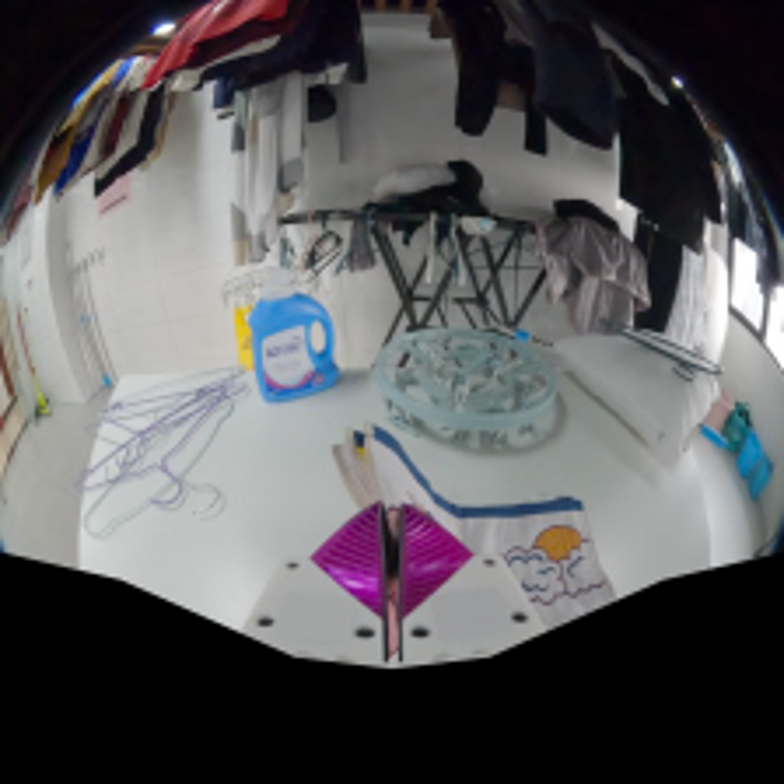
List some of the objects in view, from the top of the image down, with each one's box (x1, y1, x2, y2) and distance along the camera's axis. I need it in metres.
- black garment: [553, 200, 620, 231], 1.065 m
- black drying rack: [280, 206, 546, 343], 1.570 m
- gray garment: [536, 217, 651, 332], 0.874 m
- blue detergent bottle: [248, 266, 340, 402], 0.512 m
- white printed cloth: [336, 427, 616, 626], 0.288 m

